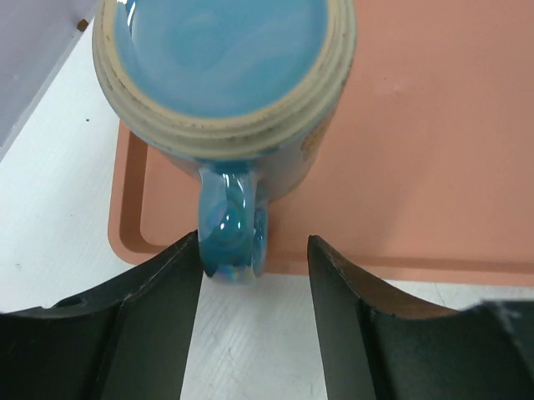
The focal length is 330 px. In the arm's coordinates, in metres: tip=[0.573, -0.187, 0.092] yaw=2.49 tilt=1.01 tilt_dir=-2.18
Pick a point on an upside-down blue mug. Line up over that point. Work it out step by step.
Upside-down blue mug: at (225, 74)
Going straight down, the gripper lands at: (254, 241)
Gap right in the picture ~ -0.001 m
Gap up in the picture ~ 0.048 m
Picture right, in the arm's axes = (cos(yaw), sin(yaw)) = (cos(2.49), sin(2.49)) = (-0.795, 0.606)
Picture up, in the arm's axes = (-sin(yaw), cos(yaw)) = (-0.606, -0.795)
Move = gap right * picture right + gap up * picture up = -0.001 * (-0.795, 0.606) + 0.048 * (-0.606, -0.795) = (-0.028, -0.039) m
New position = tip + move = (0.573, -0.187) + (-0.028, -0.039) = (0.545, -0.226) m
Distance to move = sqrt((-0.028)**2 + (-0.039)**2) = 0.048 m
Lined up before the move (within 0.02 m)? 0.048 >= 0.02, so no
